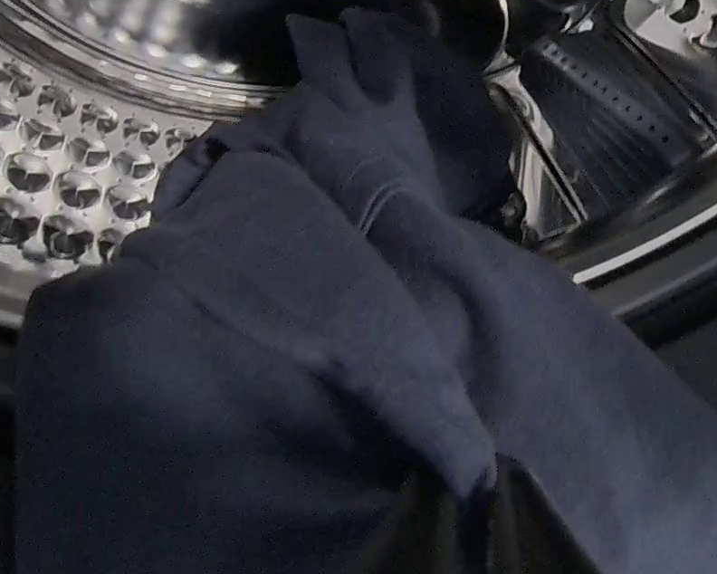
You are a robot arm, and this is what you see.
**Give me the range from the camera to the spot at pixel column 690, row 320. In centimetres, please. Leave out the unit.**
11.8

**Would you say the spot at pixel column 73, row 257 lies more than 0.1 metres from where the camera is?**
yes

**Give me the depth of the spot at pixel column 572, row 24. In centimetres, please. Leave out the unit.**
28.5

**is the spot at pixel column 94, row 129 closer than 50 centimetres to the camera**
yes

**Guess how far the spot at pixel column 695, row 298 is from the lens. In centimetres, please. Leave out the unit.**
11.5

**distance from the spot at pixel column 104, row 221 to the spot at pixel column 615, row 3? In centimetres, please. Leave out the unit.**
35.4

